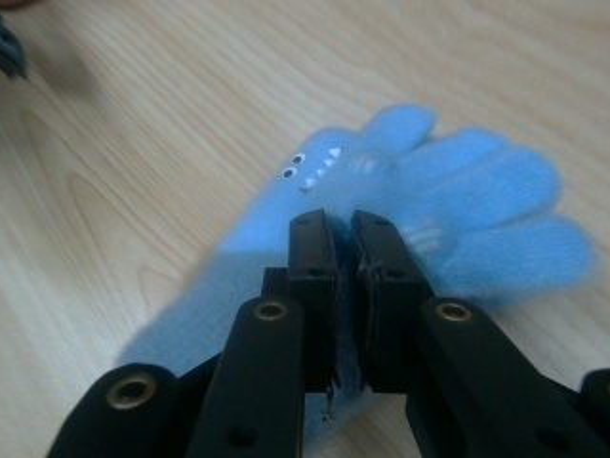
[request] distance camera pixel column 243, row 193
[reply] Around 0.166 m.
[request] In terms of distance to the camera, which is greater: pixel column 189, row 132 or pixel column 153, row 306?
[reply] Pixel column 189, row 132.
[request] nearer the camera? pixel column 540, row 134 or pixel column 113, row 35
[reply] Pixel column 540, row 134.
[request] I want to know how far pixel column 243, row 193 is from pixel column 540, row 134.
[reply] Around 0.121 m.
[request] Quick one: depth of pixel column 328, row 25?
[reply] Around 0.201 m.
[request] Depth to pixel column 488, row 23, please.
[reply] Around 0.193 m.
